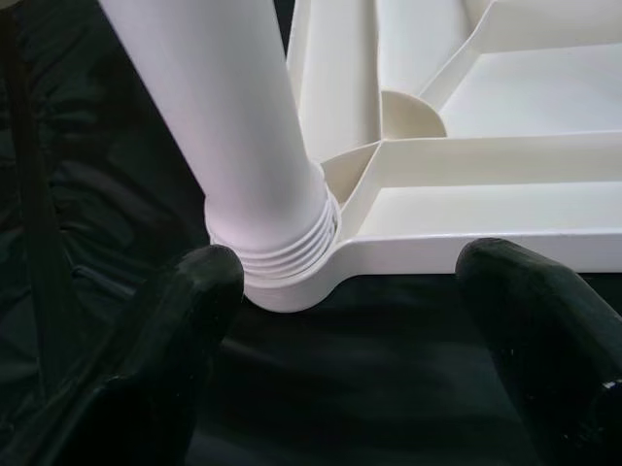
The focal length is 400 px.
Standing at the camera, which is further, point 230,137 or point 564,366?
point 230,137

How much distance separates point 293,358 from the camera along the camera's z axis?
0.145 m

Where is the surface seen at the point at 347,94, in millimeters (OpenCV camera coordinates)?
(17, -72, 209)

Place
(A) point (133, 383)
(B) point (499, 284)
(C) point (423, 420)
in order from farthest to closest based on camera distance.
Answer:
(C) point (423, 420), (B) point (499, 284), (A) point (133, 383)

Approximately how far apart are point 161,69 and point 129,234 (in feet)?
0.410

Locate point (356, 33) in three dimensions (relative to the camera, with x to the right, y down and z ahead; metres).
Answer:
(0.025, -0.119, 0.237)

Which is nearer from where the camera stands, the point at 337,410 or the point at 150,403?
the point at 150,403

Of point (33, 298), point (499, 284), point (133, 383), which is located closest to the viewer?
point (133, 383)

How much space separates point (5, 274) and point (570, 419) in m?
0.232

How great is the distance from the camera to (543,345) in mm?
68

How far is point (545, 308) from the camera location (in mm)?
67

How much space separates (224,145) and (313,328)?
0.081 m

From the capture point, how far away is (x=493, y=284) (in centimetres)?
8.3

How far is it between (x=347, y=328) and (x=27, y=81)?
0.951ft

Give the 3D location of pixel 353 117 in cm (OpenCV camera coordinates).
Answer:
(1.9, -5.7, 19.8)

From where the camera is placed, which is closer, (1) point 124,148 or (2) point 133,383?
(2) point 133,383

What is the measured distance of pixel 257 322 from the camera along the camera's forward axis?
0.507ft

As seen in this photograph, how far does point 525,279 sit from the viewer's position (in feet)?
0.235

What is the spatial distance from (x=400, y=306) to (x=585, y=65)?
170 mm

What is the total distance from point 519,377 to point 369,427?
7.0 centimetres

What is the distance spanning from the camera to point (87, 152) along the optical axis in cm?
22.9

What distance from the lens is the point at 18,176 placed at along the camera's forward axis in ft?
0.753

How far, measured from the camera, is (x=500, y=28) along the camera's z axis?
22.7 cm
